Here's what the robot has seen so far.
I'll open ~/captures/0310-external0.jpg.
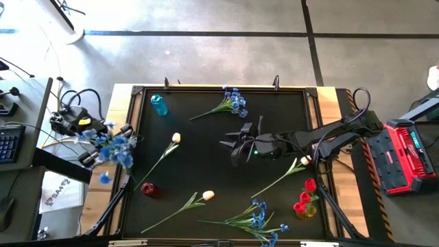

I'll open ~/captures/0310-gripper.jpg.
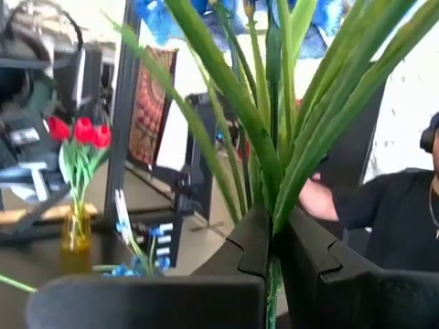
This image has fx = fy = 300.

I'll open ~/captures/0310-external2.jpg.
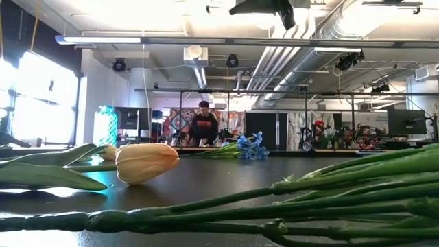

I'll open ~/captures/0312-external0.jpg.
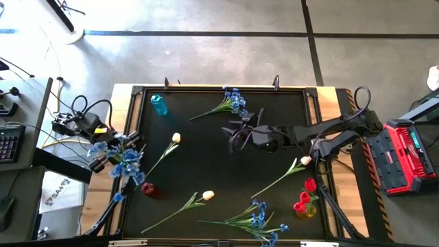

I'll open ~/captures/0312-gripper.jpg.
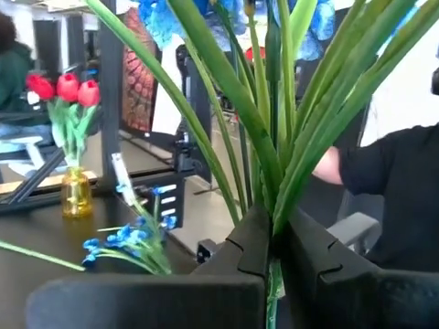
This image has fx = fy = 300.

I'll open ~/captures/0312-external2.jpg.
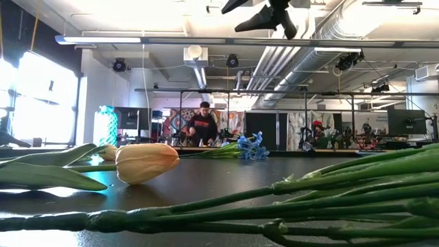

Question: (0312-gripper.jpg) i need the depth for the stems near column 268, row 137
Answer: approx. 95 mm

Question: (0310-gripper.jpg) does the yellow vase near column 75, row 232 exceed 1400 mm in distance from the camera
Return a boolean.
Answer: false

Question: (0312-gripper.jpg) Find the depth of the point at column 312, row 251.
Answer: approx. 67 mm

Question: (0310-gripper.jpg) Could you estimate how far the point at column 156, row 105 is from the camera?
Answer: approx. 3547 mm

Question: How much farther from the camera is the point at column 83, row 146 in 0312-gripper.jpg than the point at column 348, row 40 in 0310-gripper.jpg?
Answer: 584 mm

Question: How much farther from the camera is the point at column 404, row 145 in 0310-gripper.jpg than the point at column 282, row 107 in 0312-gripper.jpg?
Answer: 1795 mm

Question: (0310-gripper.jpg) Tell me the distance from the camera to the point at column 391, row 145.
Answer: approx. 1929 mm

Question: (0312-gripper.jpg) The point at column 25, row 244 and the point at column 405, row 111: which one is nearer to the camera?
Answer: the point at column 25, row 244

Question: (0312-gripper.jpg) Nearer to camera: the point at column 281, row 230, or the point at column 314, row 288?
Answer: the point at column 314, row 288

